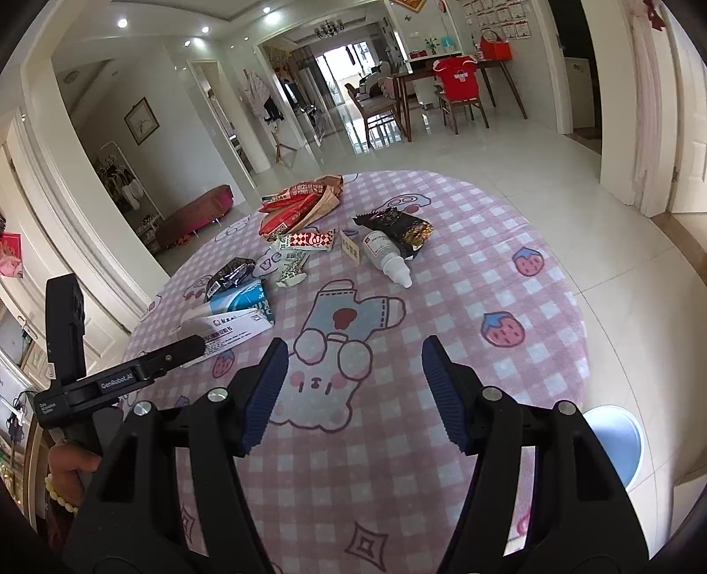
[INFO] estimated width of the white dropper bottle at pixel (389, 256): 0.022 meters.
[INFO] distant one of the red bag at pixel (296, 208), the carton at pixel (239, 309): The red bag.
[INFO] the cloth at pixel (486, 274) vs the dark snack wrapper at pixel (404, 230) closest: The cloth.
